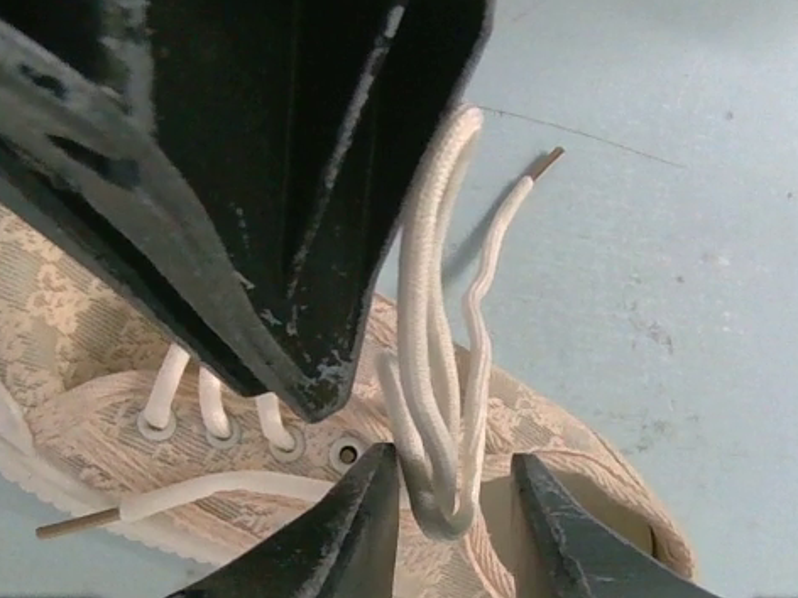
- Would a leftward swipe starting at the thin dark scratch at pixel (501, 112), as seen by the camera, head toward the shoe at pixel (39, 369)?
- yes
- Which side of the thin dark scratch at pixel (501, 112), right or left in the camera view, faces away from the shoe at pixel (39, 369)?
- right
